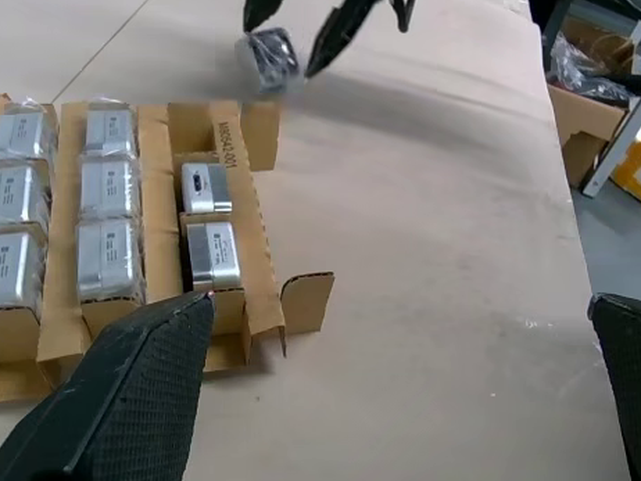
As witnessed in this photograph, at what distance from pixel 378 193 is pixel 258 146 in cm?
8.9

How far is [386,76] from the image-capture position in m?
0.497

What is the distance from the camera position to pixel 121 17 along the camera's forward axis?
518mm

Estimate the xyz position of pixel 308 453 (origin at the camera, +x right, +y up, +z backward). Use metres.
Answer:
(-0.006, -0.102, -0.256)

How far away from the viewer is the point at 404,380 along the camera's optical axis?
288 mm

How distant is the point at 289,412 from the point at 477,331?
12.1 centimetres

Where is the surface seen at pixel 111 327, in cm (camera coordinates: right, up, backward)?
(-2.9, -1.2, -7.8)

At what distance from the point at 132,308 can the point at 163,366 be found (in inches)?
6.65

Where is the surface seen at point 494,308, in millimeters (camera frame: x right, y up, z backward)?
(106, -42, -328)

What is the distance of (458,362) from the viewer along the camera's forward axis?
11.80 inches

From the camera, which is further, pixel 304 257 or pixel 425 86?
pixel 425 86

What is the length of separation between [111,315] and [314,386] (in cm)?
10.6

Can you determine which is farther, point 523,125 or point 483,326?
point 523,125

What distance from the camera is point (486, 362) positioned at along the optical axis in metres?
0.301

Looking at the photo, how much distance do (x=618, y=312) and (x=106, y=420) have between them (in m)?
0.079

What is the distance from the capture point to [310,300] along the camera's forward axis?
272mm

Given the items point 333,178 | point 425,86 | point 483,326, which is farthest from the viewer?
point 425,86

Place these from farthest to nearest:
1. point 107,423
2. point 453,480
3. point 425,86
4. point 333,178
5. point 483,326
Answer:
point 425,86 → point 333,178 → point 483,326 → point 453,480 → point 107,423

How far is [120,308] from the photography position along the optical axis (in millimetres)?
234

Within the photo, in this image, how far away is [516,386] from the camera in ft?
0.961

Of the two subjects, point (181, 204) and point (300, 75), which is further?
point (300, 75)

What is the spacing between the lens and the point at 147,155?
0.306m

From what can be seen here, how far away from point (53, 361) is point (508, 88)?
446 mm
